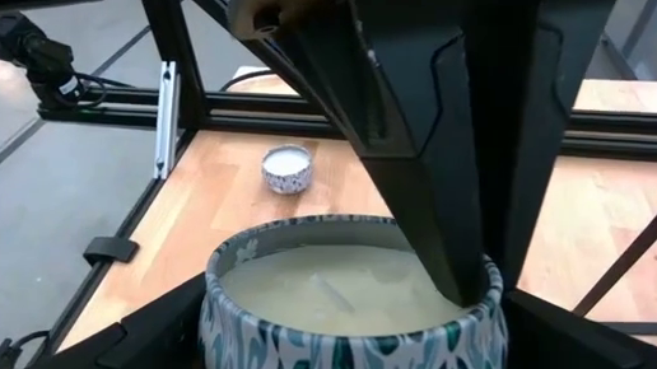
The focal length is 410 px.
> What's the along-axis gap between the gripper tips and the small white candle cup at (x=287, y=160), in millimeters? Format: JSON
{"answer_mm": 388}
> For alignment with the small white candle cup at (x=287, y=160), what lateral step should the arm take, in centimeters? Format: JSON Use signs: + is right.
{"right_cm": -2.2}
